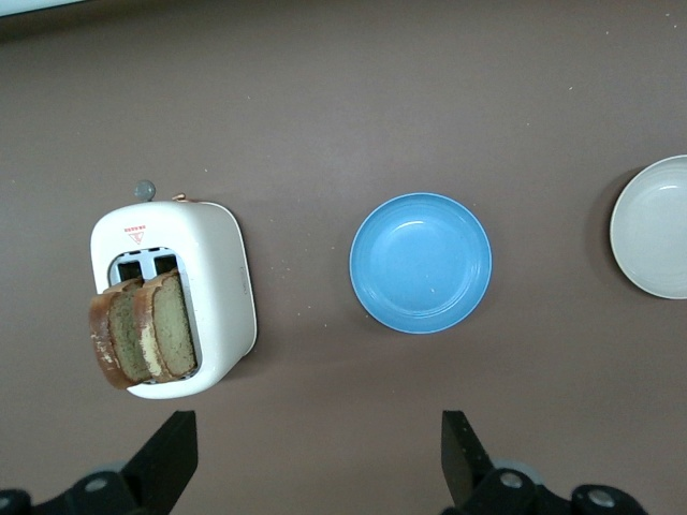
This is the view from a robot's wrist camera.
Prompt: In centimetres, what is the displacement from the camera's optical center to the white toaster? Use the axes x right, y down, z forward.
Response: -21.8, -2.5, 45.0

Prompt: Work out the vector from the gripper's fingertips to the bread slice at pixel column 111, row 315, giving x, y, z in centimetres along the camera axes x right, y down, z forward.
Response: -21.7, -1.0, 23.5

